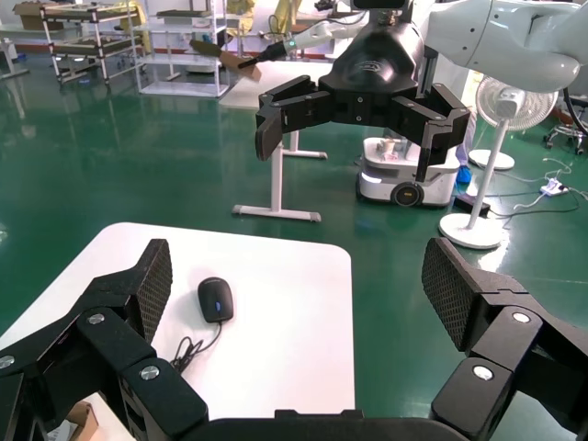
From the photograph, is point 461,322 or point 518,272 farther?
point 518,272

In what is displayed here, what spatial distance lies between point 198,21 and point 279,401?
160.60 inches

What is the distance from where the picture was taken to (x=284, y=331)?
632mm

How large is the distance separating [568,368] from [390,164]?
1.747 meters

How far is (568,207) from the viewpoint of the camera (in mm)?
2124

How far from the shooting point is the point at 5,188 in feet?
6.979

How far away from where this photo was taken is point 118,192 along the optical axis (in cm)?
214.9

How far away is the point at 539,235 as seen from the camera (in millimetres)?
1875

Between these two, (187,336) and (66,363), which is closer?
(66,363)

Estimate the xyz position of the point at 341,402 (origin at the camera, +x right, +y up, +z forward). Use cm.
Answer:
(6.3, -24.6, 53.7)

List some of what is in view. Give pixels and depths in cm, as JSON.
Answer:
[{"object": "black mouse", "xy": [215, 299], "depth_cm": 63.5}]

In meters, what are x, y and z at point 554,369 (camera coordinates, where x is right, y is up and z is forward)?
(0.065, -0.037, 0.101)

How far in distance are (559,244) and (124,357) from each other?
2.126 metres

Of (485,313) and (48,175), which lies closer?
(485,313)

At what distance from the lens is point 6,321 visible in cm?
136.5

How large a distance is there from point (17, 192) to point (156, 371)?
250.5cm

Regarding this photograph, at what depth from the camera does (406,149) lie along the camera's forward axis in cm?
186.5

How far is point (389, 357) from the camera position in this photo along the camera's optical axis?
1232 mm
